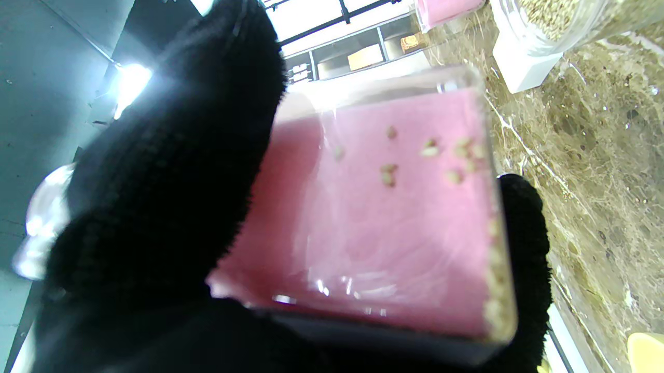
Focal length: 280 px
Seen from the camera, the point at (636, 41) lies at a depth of 173 mm.
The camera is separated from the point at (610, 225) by 253 mm.
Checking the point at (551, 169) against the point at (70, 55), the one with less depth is the point at (551, 169).
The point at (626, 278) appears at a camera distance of 252 mm.
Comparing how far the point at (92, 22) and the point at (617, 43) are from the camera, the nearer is the point at (617, 43).
